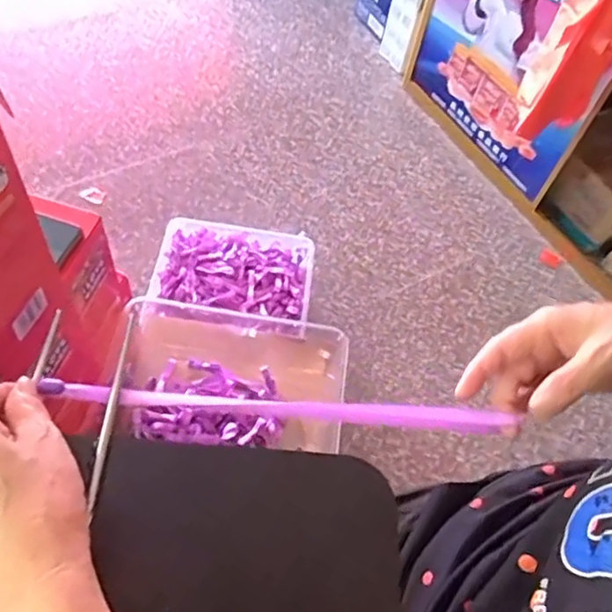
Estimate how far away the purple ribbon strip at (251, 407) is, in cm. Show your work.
Edge pixels: (37, 385), (518, 423)
True size ~ 29.3 cm
Apparent size = sqrt((518 - 37)**2 + (423 - 385)**2) = 482 px
Focal length ~ 590 px
Distance = focal length * true size / apparent size = 590 * 29.3 / 482 = 35.9 cm
